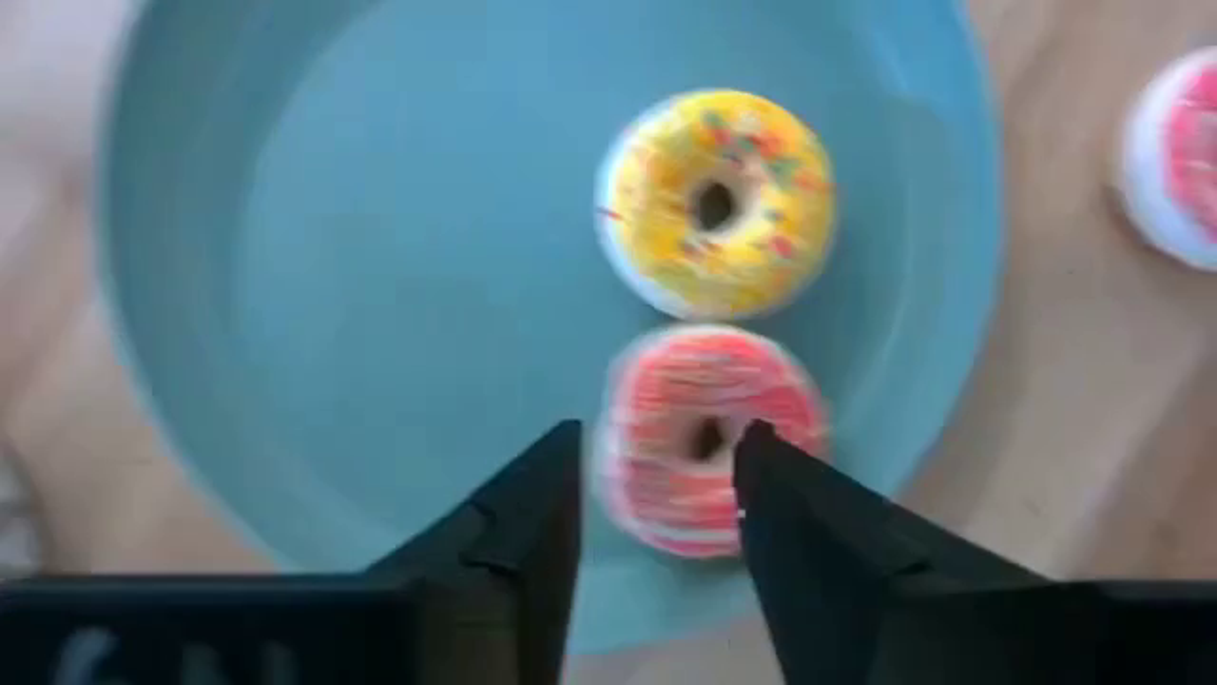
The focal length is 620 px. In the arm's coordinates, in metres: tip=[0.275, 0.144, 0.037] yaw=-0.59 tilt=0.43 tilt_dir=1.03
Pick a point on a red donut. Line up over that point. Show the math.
Red donut: pixel (708, 438)
Where the gripper would land: (665, 448)
Gap right in the picture ≈ 0.010 m
Gap up in the picture ≈ 0.002 m
Picture right, in the arm's axes = (cos(yaw), sin(yaw)) = (cos(-0.59), sin(-0.59)) = (0.831, -0.556)
Picture up, in the arm's axes = (-sin(yaw), cos(yaw)) = (0.556, 0.831)
Move = gap right × picture right + gap up × picture up = 0.010 × (0.831, -0.556) + 0.002 × (0.556, 0.831) = (0.009, -0.004) m
Target = tip + move = (0.275, 0.144) + (0.009, -0.004) = (0.284, 0.140) m
Length of the move = √(0.009² + (-0.004)²) = 0.010 m
Lined up before moving (within 0.02 m)? 0.010 < 0.02, so yes
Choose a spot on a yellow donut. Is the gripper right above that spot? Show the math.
Yellow donut: pixel (717, 200)
Where the gripper would land: (665, 448)
Gap right in the picture ≈ 0.012 m
Gap up in the picture ≈ 0.050 m
Picture right, in the arm's axes = (cos(yaw), sin(yaw)) = (cos(-0.59), sin(-0.59)) = (0.831, -0.556)
Picture up, in the arm's axes = (-sin(yaw), cos(yaw)) = (0.556, 0.831)
Move = gap right × picture right + gap up × picture up = 0.012 × (0.831, -0.556) + 0.050 × (0.556, 0.831) = (0.038, 0.035) m
Target = tip + move = (0.275, 0.144) + (0.038, 0.035) = (0.313, 0.179) m
Length of the move = √(0.038² + 0.035²) = 0.052 m
Lined up (within 0.02 m)? 0.052 ≥ 0.02, so no
